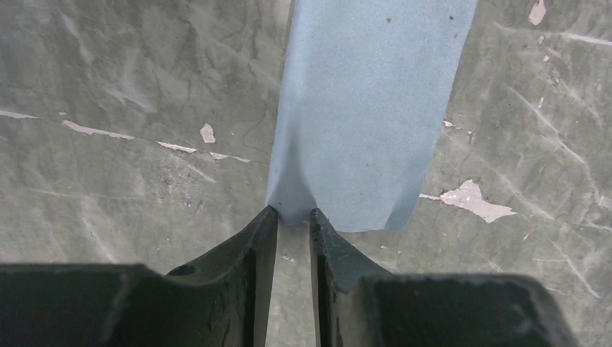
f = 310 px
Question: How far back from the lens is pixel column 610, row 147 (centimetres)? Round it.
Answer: Roughly 14 cm

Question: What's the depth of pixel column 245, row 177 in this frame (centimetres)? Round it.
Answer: Roughly 15 cm

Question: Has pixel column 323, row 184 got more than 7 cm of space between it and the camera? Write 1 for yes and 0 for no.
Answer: 1

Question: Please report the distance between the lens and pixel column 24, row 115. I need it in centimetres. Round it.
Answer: Roughly 13 cm

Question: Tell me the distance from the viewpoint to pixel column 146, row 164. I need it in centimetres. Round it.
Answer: Roughly 14 cm

